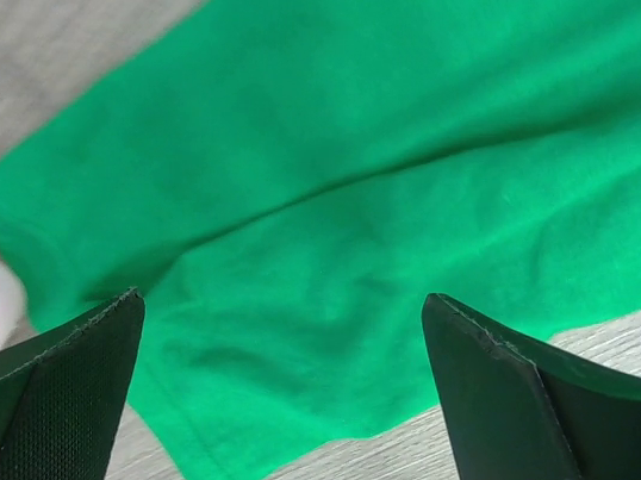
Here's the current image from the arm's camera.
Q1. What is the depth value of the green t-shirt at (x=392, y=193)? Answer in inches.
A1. 6.7 in

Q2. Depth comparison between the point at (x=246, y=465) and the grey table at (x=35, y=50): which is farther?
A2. the point at (x=246, y=465)

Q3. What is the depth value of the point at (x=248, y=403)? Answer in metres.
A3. 0.223 m

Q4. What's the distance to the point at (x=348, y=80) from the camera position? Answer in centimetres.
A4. 15.9 cm

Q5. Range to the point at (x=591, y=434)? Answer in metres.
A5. 0.069 m

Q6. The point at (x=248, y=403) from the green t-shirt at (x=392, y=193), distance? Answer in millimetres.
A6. 125 mm

